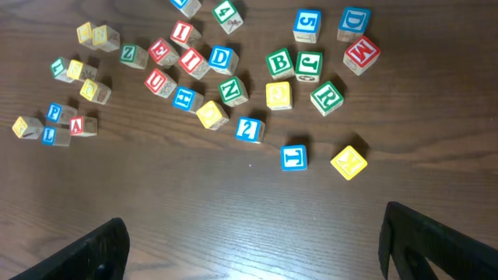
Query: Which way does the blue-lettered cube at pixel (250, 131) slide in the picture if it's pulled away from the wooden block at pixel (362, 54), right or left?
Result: left
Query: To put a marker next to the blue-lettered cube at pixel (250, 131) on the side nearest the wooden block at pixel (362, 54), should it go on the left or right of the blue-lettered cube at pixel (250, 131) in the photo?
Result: right
